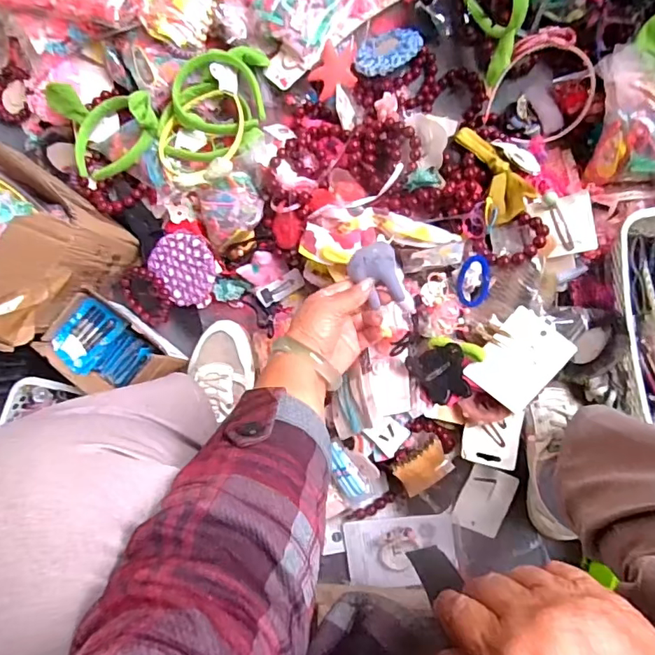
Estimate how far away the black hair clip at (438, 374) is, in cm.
58.8
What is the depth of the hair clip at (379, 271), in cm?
50.5
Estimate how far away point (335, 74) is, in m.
0.698
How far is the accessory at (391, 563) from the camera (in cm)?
66.2
